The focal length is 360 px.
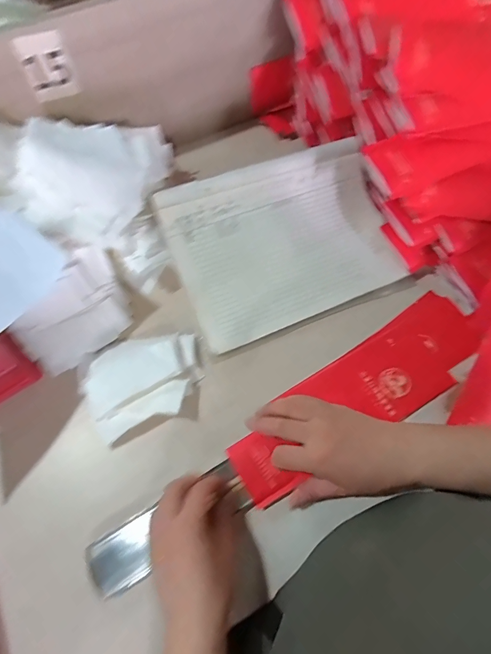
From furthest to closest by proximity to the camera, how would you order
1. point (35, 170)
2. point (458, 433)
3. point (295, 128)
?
point (295, 128), point (35, 170), point (458, 433)

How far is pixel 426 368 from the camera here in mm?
442

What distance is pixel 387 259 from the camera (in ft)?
1.667

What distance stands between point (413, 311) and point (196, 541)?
37.6 cm

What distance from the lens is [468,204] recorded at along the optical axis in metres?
0.447

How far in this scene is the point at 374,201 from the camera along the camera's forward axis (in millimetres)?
506

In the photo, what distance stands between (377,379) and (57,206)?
16.58 inches

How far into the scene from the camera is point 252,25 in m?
0.541

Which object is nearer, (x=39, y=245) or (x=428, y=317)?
(x=39, y=245)

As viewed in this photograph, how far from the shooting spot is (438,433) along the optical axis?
0.337 m

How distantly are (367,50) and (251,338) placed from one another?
1.240 feet

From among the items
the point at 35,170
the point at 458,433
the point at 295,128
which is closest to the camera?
the point at 458,433

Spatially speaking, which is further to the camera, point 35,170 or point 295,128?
point 295,128

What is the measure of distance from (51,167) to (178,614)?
0.447 metres

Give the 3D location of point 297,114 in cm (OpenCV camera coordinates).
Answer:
(8.0, -33.1, 55.8)

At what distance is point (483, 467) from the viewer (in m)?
0.309

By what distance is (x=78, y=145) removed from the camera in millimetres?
392

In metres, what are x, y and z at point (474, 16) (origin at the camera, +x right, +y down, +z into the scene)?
(0.299, -0.405, 0.468)

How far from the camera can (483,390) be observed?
1.404 ft

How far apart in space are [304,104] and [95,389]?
495 mm

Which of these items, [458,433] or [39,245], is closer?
[458,433]

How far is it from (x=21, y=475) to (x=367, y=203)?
56.3 cm

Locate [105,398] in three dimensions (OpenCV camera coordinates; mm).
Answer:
(-163, 83, 419)
